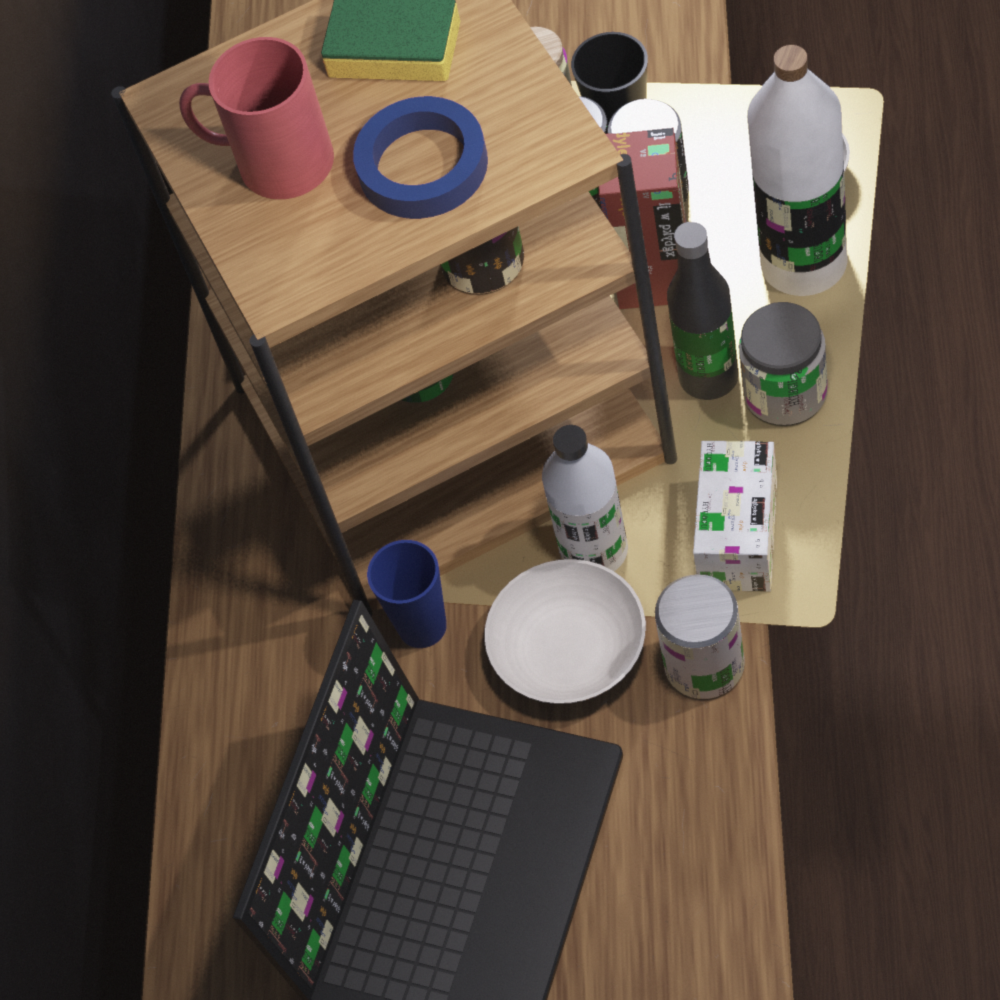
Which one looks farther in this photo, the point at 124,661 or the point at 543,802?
the point at 124,661

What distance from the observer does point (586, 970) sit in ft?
7.232

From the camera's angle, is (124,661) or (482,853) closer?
(482,853)

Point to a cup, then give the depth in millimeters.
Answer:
(611, 70), 2637 millimeters

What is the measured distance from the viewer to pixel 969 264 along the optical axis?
3415mm

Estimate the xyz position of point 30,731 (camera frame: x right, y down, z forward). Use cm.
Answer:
(-42.4, 20.9, 228.7)

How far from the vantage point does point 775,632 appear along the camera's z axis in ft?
10.412

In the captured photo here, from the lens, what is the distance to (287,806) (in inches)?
83.34

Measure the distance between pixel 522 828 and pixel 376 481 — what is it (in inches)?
13.34

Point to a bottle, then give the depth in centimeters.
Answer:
[701, 318], 236.6 centimeters

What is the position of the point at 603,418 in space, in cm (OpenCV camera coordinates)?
(10.1, -8.0, 247.1)

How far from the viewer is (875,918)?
2.965 meters

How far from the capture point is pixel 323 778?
85.64 inches

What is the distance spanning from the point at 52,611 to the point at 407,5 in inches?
26.43

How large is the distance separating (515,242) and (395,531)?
15.21 inches

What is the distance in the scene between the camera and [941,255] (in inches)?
135.00

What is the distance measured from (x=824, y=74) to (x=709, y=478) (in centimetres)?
141.6

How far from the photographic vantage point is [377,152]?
2087mm

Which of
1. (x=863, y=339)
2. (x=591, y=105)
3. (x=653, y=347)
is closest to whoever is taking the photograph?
(x=653, y=347)
